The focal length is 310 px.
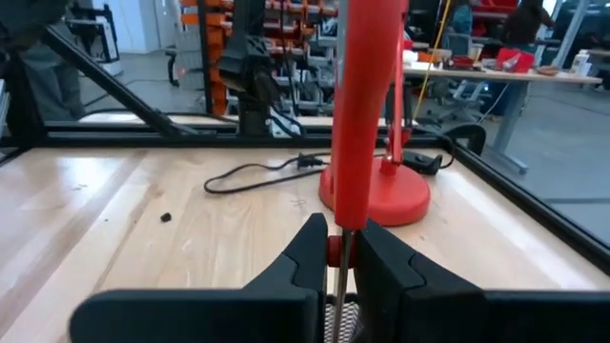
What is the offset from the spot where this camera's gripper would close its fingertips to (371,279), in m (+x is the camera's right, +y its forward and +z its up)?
(0.006, -0.033, -0.008)

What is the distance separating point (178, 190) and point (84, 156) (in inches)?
7.51

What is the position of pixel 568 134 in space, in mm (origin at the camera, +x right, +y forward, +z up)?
(2824, 3294, 407)

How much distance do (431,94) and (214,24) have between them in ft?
8.174

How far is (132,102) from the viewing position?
0.486 m

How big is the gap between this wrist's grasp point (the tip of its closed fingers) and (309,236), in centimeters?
2.7

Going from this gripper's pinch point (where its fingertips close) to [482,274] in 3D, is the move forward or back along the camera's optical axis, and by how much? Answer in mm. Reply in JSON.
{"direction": "forward", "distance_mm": 196}

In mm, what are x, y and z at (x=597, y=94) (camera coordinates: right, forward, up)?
(4868, 5131, 1303)

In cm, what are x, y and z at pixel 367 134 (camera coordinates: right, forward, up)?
(1.4, 7.1, 0.9)

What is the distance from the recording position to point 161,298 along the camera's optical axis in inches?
1.37

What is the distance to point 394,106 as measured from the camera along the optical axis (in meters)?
0.396

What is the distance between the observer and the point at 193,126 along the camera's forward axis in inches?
22.46

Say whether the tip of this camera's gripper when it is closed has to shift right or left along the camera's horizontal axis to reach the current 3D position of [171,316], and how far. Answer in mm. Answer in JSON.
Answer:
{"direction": "left", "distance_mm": 26}

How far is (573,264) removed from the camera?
32.5 centimetres

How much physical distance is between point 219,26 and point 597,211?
108.09 inches

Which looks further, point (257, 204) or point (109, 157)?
point (109, 157)

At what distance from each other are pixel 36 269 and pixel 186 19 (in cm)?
234.2

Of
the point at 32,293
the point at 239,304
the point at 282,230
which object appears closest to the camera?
the point at 239,304

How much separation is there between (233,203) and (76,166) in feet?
0.831

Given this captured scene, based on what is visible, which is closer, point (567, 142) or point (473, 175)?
point (473, 175)

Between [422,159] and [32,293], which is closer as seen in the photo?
[32,293]

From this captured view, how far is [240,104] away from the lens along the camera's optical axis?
522 millimetres

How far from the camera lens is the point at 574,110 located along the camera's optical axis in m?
4.202

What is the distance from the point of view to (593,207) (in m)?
2.026

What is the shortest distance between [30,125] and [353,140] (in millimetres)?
598

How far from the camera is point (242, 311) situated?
0.115ft

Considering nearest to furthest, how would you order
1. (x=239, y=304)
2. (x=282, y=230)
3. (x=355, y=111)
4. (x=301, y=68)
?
(x=239, y=304) < (x=355, y=111) < (x=282, y=230) < (x=301, y=68)
